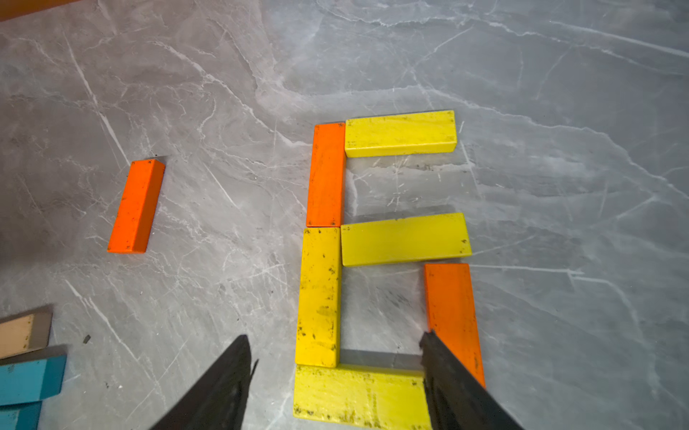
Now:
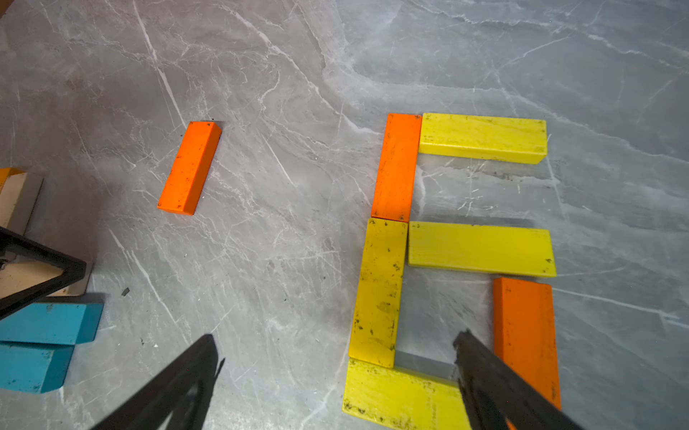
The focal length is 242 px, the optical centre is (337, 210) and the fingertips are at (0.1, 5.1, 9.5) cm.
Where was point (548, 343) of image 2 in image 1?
[469, 317]
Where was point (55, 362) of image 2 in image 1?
[22, 421]
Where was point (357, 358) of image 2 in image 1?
[303, 363]
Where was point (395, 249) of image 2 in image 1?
[329, 254]
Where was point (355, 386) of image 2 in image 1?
[303, 390]
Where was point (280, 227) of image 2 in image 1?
[227, 250]
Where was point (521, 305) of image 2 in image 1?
[443, 286]
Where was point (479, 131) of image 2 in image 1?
[396, 130]
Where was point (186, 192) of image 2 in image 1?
[134, 232]
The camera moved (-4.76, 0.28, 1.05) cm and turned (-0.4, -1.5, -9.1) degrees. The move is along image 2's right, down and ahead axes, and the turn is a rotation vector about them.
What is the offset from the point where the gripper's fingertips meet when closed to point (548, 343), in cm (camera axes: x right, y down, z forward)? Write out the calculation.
In image 1: (469, 317)
Lens distortion: small
Corrected for the turn = (469, 317) rotated by (0.4, 1.5, 9.1) degrees = (458, 337)
Disparity in x = 458 − 548 = -90 px
Pixels from centre = 458 − 337 = 121 px
Depth = (focal length × move right − pixels from centre × move ahead) ÷ disparity = (242 × (-4.76) − 121 × 1.05) ÷ (-90) = (-1151.92 − 127.05) ÷ (-90) = -1278.97 ÷ (-90) = 14.2 cm
Right of the camera ≈ 12.5 cm
Down from the camera ≈ 7.3 cm
Offset = (right, down, depth) − fingertips = (12.5, 7.3, 14.2) − (0.1, 5.1, 9.5) = (12.4, 2.2, 4.7) cm
Is that point where the fingertips would close? no
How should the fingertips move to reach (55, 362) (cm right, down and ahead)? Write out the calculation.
In image 1: (22, 421)
Lens distortion: small
Corrected for the turn = (22, 421) rotated by (0.4, 1.5, 9.1) degrees = (12, 361)
Disparity in x = 12 − 55 = -43 px
Pixels from centre = 12 − 337 = -325 px
Depth = (focal length × move right − pixels from centre × move ahead) ÷ disparity = (242 × (-4.76) − (-325) × 1.05) ÷ (-43) = (-1151.92 − (-341.25)) ÷ (-43) = -810.67 ÷ (-43) = 18.9 cm
Right of the camera ≈ -22.0 cm
Down from the camera ≈ 11.2 cm
Offset = (right, down, depth) − fingertips = (-22.0, 11.2, 18.9) − (0.1, 5.1, 9.5) = (-22.1, 6.1, 9.4) cm
Is that point where the fingertips would close? no
